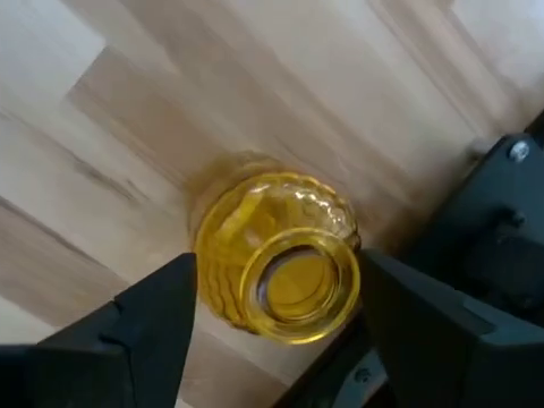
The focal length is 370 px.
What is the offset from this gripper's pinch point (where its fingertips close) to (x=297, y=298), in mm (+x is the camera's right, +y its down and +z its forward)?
(6, 12, 13)

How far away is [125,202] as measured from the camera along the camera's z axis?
17.8 centimetres

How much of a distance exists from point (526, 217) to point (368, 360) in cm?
12.0

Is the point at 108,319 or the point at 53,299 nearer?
the point at 108,319

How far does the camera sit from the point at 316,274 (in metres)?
0.121

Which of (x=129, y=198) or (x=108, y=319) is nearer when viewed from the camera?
(x=108, y=319)

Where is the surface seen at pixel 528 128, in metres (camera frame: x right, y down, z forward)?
(0.151, -0.045, 0.228)

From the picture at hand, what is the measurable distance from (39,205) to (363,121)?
17.0 centimetres

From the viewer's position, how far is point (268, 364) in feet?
0.735

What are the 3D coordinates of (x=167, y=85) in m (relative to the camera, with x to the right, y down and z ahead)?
(-0.050, -0.056, 0.171)

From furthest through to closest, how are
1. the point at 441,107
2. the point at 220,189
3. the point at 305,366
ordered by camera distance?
the point at 305,366, the point at 441,107, the point at 220,189

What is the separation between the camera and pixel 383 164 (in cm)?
21.0

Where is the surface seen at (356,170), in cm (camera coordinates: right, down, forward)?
(4.6, -1.8, 20.7)

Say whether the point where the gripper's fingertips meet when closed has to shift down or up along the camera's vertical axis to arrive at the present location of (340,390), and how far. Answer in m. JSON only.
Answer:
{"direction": "down", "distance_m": 0.091}

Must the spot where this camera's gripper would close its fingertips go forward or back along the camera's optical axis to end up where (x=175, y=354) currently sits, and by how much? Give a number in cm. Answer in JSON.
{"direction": "back", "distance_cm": 2.9}

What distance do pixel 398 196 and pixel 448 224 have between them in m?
0.030

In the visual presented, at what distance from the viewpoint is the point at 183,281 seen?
0.084m

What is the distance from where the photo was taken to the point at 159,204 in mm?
183

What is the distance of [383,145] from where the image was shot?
8.17 inches

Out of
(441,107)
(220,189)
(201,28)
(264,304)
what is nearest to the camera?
(264,304)

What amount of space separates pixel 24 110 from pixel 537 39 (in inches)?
10.63

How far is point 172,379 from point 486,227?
191 mm

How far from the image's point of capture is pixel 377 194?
0.214m

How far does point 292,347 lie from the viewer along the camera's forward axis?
0.225 metres

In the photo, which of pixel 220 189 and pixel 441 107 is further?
pixel 441 107

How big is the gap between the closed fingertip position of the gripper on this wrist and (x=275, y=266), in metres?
0.008

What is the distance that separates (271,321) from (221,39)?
129 mm
